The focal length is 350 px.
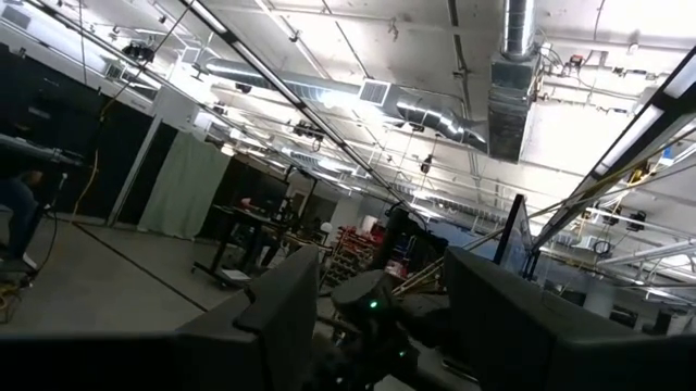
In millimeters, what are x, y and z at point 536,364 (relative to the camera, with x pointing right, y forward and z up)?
(33, 62, -29)

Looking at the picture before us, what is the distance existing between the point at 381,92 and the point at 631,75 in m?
1.959

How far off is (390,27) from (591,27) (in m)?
1.410

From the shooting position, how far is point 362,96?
11.599ft

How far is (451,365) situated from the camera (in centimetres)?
100.1

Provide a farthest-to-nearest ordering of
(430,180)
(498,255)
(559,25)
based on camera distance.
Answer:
1. (430,180)
2. (559,25)
3. (498,255)

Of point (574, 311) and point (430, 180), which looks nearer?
point (574, 311)

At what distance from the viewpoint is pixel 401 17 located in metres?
2.726

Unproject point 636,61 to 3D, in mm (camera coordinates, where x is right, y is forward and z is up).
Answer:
(1827, 2226, 879)

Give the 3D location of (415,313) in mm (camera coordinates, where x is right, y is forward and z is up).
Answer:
(86, 466, -152)

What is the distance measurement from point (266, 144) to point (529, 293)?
5.539m

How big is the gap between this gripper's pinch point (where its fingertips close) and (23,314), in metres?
2.831

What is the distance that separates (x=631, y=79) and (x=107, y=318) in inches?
152.62

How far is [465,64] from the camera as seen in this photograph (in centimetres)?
294.0

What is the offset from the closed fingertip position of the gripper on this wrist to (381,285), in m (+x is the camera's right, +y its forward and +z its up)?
(0.028, 0.339, -0.091)

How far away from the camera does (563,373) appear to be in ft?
0.180

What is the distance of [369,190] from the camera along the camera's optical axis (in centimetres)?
535.1

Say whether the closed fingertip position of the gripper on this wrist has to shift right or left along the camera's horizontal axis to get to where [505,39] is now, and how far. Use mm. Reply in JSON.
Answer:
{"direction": "right", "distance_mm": 943}

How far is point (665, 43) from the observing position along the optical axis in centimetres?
206.3

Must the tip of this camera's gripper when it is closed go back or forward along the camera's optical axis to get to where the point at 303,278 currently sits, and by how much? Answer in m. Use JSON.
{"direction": "back", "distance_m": 0.028}

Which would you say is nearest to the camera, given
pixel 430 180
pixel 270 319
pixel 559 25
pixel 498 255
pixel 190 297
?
pixel 270 319

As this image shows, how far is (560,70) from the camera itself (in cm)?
249.2

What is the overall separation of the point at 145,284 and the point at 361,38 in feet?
9.548

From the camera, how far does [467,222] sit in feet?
16.547

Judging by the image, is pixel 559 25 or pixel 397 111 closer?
pixel 559 25

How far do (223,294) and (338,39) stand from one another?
8.892 feet

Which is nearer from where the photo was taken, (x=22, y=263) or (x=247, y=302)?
(x=247, y=302)
